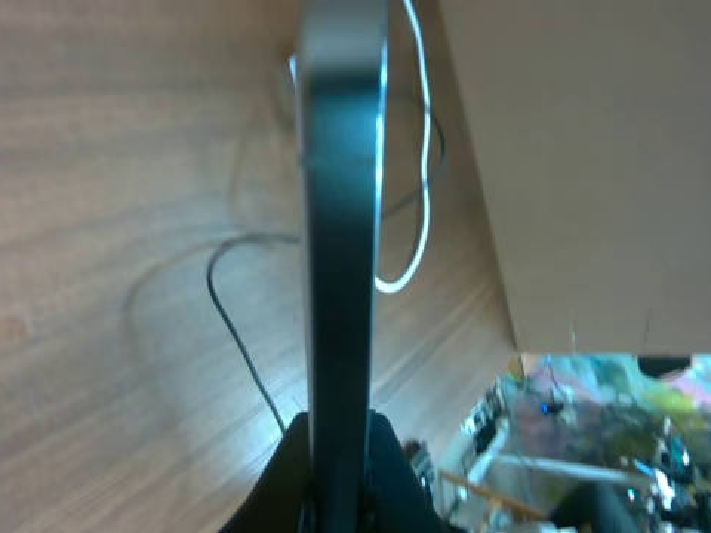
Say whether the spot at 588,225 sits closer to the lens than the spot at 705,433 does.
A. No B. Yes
B. Yes
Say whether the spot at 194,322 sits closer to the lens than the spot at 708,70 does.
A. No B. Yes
B. Yes
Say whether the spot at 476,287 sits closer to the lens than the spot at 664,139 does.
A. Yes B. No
B. No
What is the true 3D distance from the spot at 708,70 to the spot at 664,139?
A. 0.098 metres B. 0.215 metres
A. 0.098 metres
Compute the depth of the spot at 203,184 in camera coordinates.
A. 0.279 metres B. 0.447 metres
B. 0.447 metres
